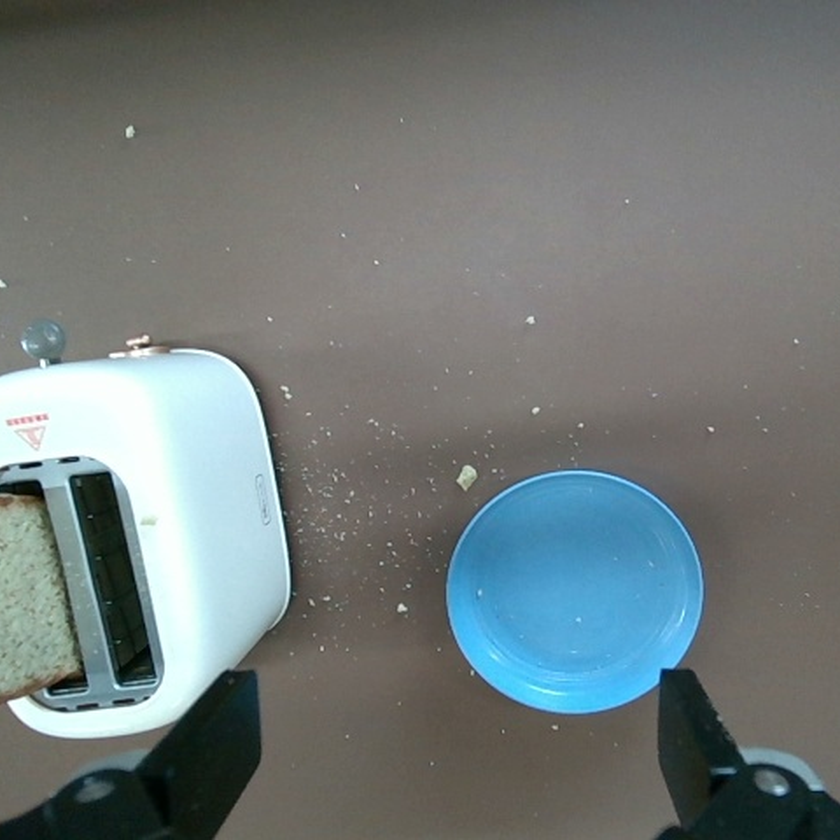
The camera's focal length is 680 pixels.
Would moving the gripper 4 inches in its pointing direction leave it still before the bread slice at (6,634)?
Yes

Left or right of the gripper: the bread slice at (6,634)?
Left

How far is it, along the gripper's heading, from the fingertips to the toaster at (139,445) in inches?
8.4 inches

Do you know how far the fingertips are from the blue plate at (574,573) in inches?
15.2 inches

Which side of the fingers is the toaster at (139,445) on, and how far over in inches?
Left 7.6 inches

